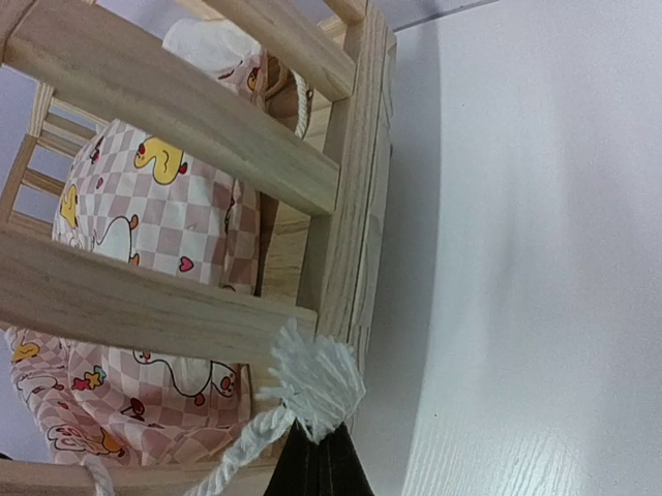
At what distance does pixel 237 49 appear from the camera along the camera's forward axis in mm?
230

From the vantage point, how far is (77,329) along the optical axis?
0.286 feet

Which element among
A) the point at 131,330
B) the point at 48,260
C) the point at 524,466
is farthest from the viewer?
the point at 524,466

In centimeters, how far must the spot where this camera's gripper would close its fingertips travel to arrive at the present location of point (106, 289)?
7.6

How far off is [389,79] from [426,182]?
0.312 ft

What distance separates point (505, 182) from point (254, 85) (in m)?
0.194

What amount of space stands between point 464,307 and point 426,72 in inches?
9.17

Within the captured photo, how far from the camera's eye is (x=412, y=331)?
0.256 meters

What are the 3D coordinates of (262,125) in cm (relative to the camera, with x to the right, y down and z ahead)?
(-2.5, -5.1, 14.0)

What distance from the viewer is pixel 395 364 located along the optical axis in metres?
0.255

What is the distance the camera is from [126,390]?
205mm

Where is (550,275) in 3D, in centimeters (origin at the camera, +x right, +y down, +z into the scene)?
(14.9, 1.7, 20.1)

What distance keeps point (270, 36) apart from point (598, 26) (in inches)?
11.33

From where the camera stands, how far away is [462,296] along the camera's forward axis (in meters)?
0.238

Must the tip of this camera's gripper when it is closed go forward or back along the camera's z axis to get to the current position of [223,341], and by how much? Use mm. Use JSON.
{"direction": "forward", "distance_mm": 34}

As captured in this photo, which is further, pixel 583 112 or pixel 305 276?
pixel 583 112

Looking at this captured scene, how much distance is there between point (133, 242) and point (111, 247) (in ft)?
0.075

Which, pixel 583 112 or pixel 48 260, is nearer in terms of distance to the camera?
pixel 48 260

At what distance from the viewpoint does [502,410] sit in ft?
0.640

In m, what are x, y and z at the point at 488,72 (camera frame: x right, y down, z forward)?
(0.149, -0.158, 0.270)

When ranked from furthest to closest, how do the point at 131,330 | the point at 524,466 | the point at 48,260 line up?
1. the point at 524,466
2. the point at 131,330
3. the point at 48,260

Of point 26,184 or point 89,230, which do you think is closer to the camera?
point 89,230

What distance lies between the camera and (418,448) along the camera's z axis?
0.221 metres

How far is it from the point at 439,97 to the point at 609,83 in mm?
157

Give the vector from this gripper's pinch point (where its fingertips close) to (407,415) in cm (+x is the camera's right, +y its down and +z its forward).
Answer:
(6.2, 7.0, 14.3)

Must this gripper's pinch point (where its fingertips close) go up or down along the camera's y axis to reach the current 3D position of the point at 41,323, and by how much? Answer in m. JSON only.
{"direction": "up", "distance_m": 0.030}

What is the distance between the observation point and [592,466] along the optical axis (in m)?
0.144
